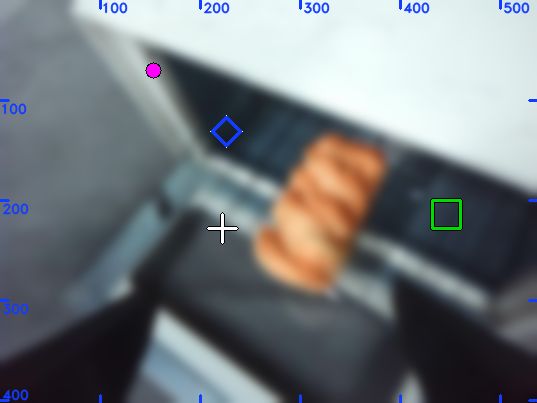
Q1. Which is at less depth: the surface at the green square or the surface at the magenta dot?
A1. the surface at the magenta dot

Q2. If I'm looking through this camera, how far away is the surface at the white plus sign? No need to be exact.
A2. 36 cm

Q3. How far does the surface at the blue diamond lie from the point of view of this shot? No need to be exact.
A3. 35 cm

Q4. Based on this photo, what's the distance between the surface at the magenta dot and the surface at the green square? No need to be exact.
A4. 25 cm

